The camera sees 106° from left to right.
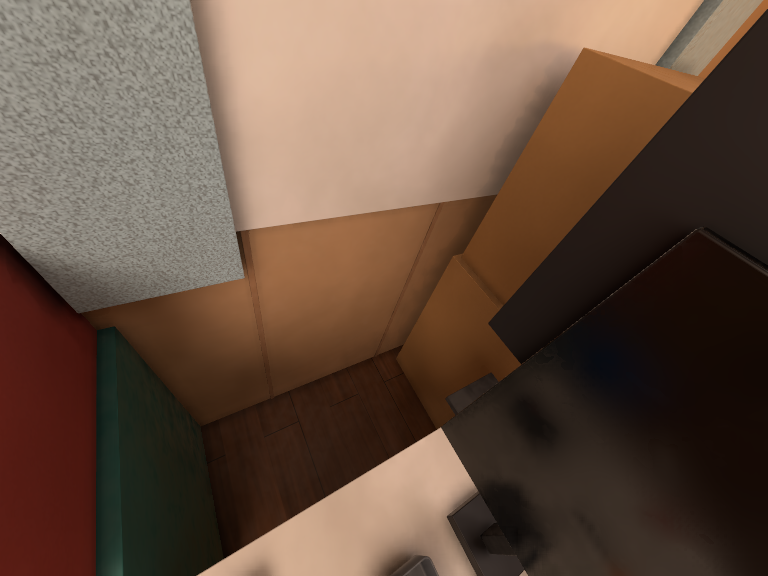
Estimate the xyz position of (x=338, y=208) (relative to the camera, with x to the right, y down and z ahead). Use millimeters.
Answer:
(-107, -186, 688)

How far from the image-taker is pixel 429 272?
117.8 cm

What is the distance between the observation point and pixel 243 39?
39.1 cm

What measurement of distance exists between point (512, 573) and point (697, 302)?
2.017 feet

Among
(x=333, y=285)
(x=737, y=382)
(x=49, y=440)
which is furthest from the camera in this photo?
(x=333, y=285)

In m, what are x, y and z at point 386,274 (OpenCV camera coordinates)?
(0.009, -0.047, 1.031)

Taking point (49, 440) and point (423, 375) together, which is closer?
point (49, 440)

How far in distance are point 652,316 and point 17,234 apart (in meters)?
0.71

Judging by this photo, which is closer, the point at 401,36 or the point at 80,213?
the point at 80,213

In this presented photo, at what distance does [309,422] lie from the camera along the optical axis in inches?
52.17

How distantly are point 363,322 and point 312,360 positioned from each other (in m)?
0.28

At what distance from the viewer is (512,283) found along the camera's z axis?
0.88 meters

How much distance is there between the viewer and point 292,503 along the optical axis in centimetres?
113.0

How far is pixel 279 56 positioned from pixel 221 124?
13.2 centimetres

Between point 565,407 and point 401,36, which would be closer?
point 565,407

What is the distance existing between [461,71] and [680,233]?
55.3 cm

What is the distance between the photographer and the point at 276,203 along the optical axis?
0.60 meters

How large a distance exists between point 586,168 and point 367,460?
4.279ft

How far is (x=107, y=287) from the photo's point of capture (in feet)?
1.69

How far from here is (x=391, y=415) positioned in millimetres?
1426

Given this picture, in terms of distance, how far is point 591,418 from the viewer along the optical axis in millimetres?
246

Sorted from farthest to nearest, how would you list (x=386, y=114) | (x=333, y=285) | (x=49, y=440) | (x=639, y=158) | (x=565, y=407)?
(x=333, y=285), (x=386, y=114), (x=49, y=440), (x=565, y=407), (x=639, y=158)

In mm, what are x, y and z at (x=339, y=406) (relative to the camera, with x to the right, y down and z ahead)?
(-212, 565, 1399)
